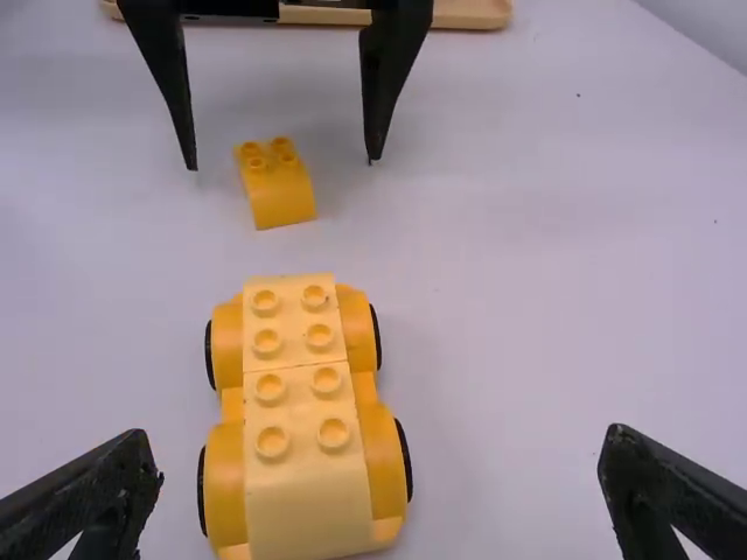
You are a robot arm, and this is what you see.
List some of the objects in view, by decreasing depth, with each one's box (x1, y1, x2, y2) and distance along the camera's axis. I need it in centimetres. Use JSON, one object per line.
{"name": "small yellow toy block", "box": [235, 136, 316, 230], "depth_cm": 22.7}
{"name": "small yellow toy block", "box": [243, 274, 347, 372], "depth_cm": 14.9}
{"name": "yellow toy car", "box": [198, 274, 412, 560], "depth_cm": 12.1}
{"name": "small yellow toy block", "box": [244, 362, 377, 560], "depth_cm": 11.8}

